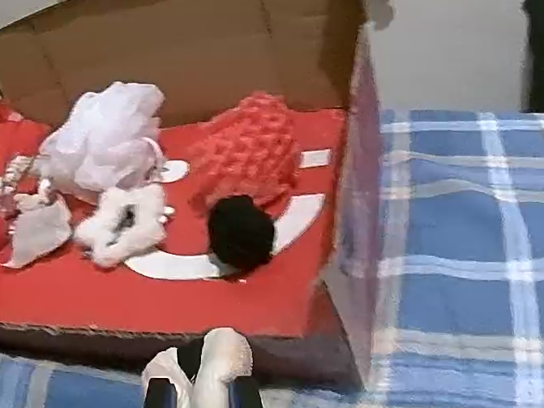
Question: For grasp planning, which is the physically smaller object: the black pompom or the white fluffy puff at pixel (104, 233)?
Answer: black pompom

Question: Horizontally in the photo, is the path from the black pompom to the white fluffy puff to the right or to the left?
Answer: left

